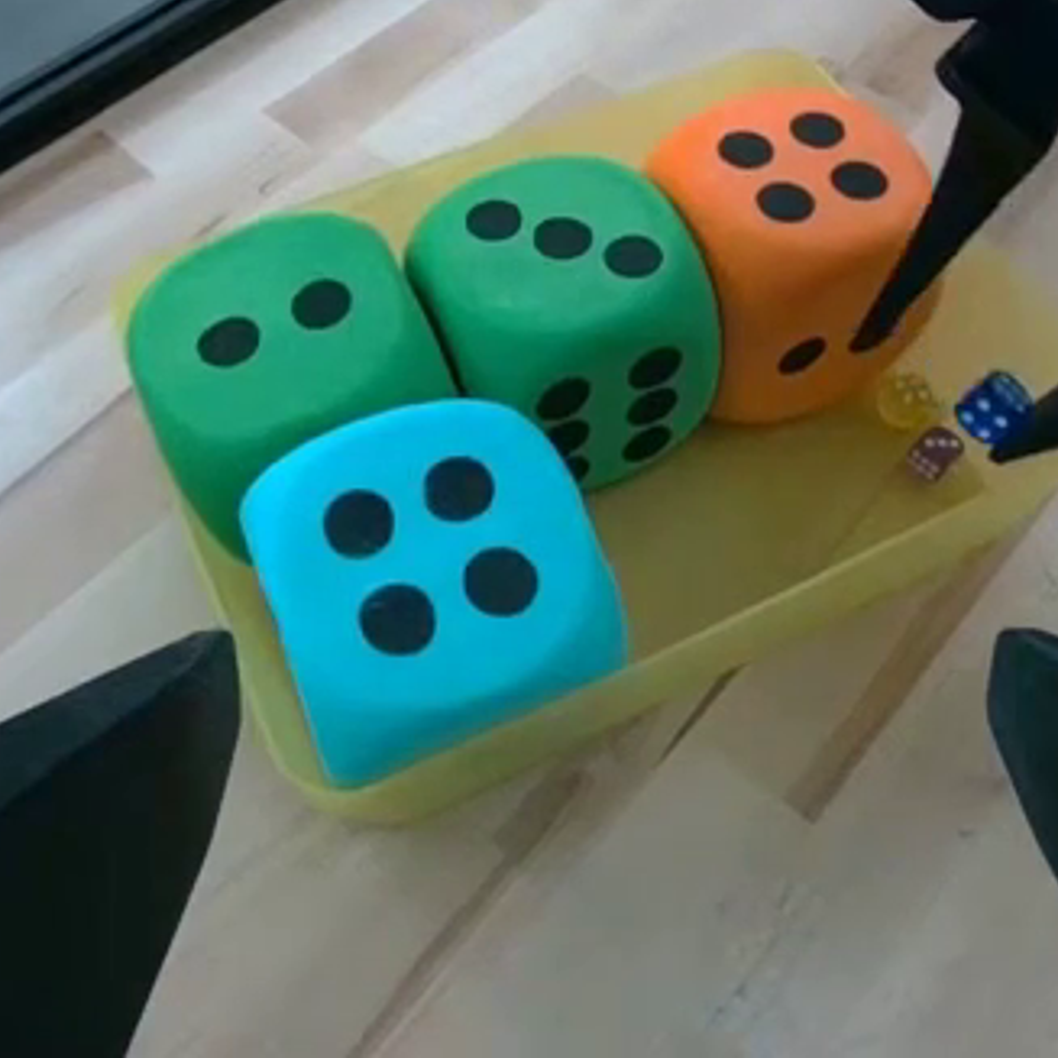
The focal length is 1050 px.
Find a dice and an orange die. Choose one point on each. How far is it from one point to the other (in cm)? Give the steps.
Dice: pixel (558, 308), depth ~ 29.0 cm
Orange die: pixel (794, 205), depth ~ 30.9 cm
Gap in the image plane ~ 7.8 cm
Depth gap = 30.9 - 29.0 = 1.9 cm
Total distance = sqrt(gap in the image plane**2 + depth gap**2) = sqrt(7.8**2 + 1.9**2) = 8.0 cm
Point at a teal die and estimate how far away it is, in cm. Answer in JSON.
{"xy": [428, 577], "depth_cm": 24.2}
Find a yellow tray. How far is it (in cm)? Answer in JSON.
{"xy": [778, 554], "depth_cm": 34.1}
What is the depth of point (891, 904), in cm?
28.7
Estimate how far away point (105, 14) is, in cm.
48.7
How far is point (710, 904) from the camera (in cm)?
28.7
